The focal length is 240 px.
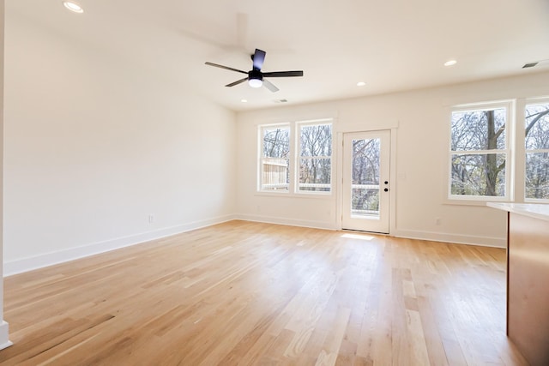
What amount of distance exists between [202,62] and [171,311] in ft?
10.8

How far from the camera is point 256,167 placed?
6.11 m

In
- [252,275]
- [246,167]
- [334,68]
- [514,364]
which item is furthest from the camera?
[246,167]

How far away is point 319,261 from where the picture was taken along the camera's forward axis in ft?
10.5

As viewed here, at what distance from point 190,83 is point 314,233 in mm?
3725

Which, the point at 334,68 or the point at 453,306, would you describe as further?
the point at 334,68

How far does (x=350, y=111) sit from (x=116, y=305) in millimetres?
4952

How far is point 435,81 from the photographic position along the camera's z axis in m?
4.12

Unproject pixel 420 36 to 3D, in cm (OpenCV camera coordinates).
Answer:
(173, -174, 284)

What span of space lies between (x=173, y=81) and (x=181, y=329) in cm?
409

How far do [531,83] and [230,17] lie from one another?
15.7ft

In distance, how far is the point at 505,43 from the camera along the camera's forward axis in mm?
2965

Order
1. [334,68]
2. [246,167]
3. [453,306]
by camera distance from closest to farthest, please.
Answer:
[453,306] < [334,68] < [246,167]

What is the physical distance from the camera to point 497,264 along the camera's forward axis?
10.4 ft

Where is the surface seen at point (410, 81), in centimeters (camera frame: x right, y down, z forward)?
(234, -176, 414)

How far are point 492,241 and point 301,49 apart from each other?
440 centimetres

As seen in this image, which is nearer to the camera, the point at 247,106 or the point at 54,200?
the point at 54,200

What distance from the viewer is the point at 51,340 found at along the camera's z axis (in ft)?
5.17

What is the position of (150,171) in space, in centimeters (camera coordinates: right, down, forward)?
(-213, -21, 411)

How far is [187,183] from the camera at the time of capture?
4867 millimetres

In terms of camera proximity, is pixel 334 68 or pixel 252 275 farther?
pixel 334 68

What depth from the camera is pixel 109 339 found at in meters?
1.60

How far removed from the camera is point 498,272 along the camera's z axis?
2.89 metres
